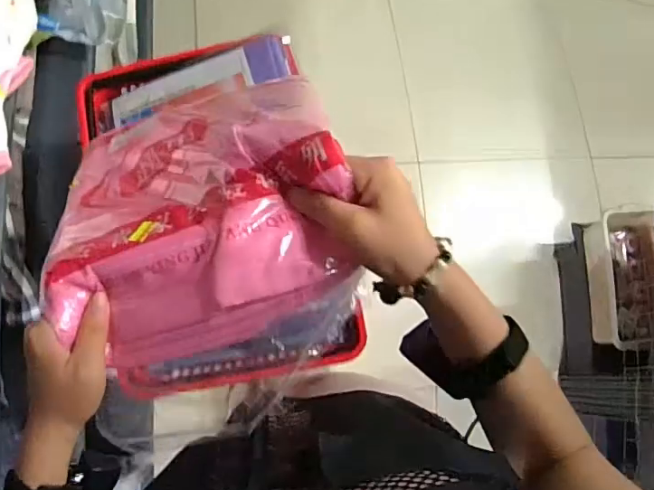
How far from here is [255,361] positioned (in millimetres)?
703

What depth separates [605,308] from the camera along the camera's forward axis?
1182 mm

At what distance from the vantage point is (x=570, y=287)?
1.361 metres

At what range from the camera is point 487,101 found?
1511 millimetres

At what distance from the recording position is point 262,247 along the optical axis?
35.0 cm

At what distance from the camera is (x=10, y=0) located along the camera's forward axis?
0.523 m

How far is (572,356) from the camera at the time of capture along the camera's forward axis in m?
1.321

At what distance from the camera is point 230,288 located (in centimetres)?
34.3
